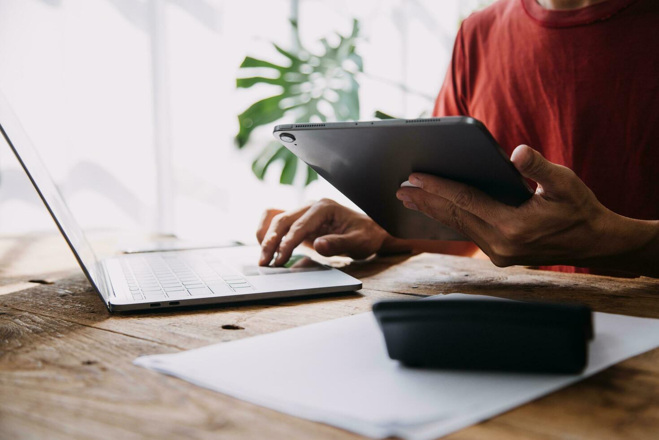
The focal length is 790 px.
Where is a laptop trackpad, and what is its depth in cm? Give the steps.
Position in the image: (286, 269)
Edge pixels: (238, 270), (329, 268)
Apparent size = √((329 − 238)² + (270 − 268)²) = 91 px
Real size ≈ 9.3 cm
Distance = focal length × real size / apparent size = 790 × 9.3 / 91 = 80.7 cm
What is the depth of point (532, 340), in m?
0.485
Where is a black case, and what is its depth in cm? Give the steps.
Position in the image: (487, 335)
Edge pixels: (381, 327), (590, 339)
Apparent size = √((590 − 381)² + (339 − 327)²) = 209 px
Real size ≈ 13.0 cm
Distance = focal length × real size / apparent size = 790 × 13.0 / 209 = 49.1 cm
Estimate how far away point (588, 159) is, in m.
1.095
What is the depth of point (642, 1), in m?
1.034
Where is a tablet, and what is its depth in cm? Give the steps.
Position in the image: (402, 156)
Edge pixels: (275, 138), (526, 183)
Apparent size = √((526 − 275)² + (183 − 138)²) = 255 px
Real size ≈ 22.5 cm
Distance = focal length × real size / apparent size = 790 × 22.5 / 255 = 69.7 cm
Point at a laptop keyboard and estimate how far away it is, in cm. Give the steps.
Position in the image: (180, 277)
Edge pixels: (124, 274), (253, 288)
Apparent size = √((253 − 124)² + (288 − 274)²) = 130 px
Real size ≈ 12.5 cm
Distance = focal length × real size / apparent size = 790 × 12.5 / 130 = 76.0 cm
